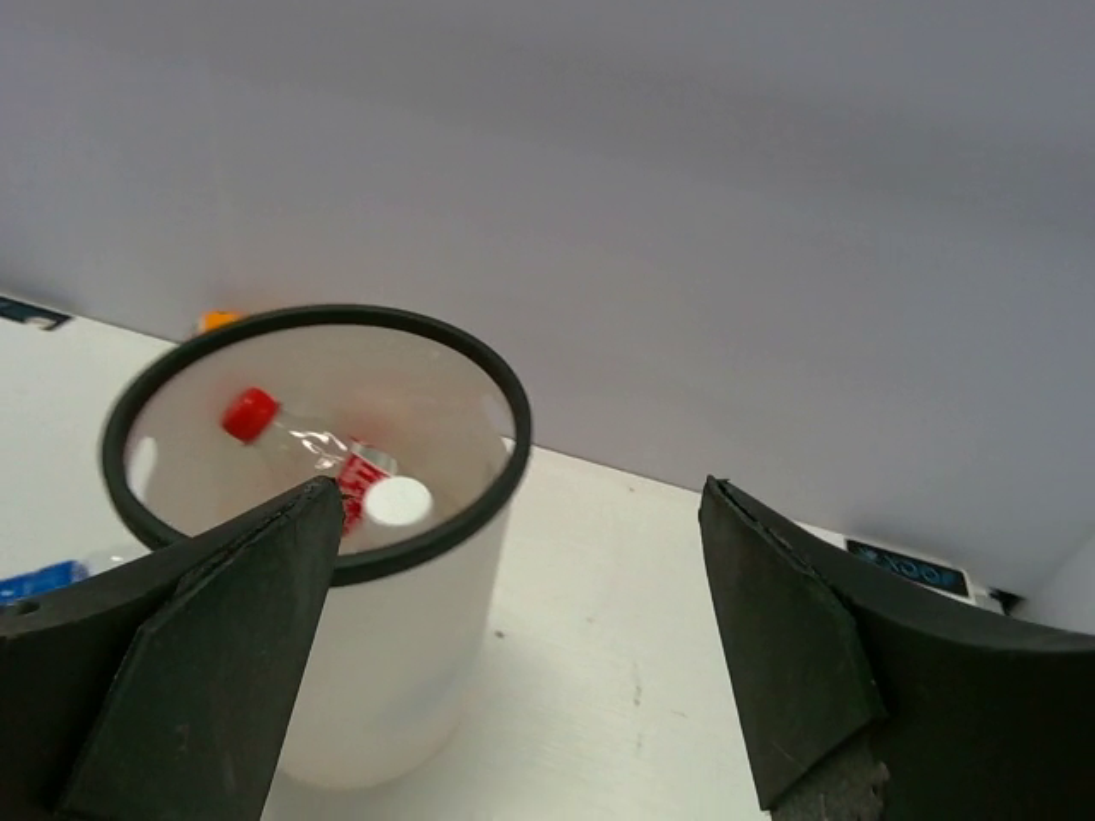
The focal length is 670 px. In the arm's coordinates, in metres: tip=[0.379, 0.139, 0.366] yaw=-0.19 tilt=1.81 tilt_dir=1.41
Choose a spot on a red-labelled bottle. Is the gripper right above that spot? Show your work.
Red-labelled bottle: at (301, 448)
Where the gripper would land: below the image
Gap right in the image ≈ -0.124 m
Gap up in the image ≈ 0.194 m
Image right, in the arm's axes = (cos(yaw), sin(yaw)) = (cos(-0.19), sin(-0.19)) = (0.982, -0.189)
Image up, in the arm's axes = (-sin(yaw), cos(yaw)) = (0.189, 0.982)
Move = gap right × image right + gap up × image up = -0.124 × (0.982, -0.189) + 0.194 × (0.189, 0.982) = (-0.085, 0.214) m
Goal = tip + move = (0.379, 0.139) + (-0.085, 0.214) = (0.294, 0.353) m
Length of the move = √((-0.085)² + 0.214²) = 0.230 m
Lined up (within 0.02 m)? 0.230 ≥ 0.02, so no
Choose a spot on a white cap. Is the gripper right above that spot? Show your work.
White cap: at (397, 503)
Where the gripper would land: below the image
Gap right in the image ≈ -0.051 m
Gap up in the image ≈ 0.110 m
Image right, in the arm's axes = (cos(yaw), sin(yaw)) = (cos(-0.19), sin(-0.19)) = (0.982, -0.189)
Image up, in the arm's axes = (-sin(yaw), cos(yaw)) = (0.189, 0.982)
Move = gap right × image right + gap up × image up = -0.051 × (0.982, -0.189) + 0.110 × (0.189, 0.982) = (-0.029, 0.118) m
Goal = tip + move = (0.379, 0.139) + (-0.029, 0.118) = (0.350, 0.257) m
Length of the move = √((-0.029)² + 0.118²) = 0.122 m
Lined up (within 0.02 m)? 0.122 ≥ 0.02, so no
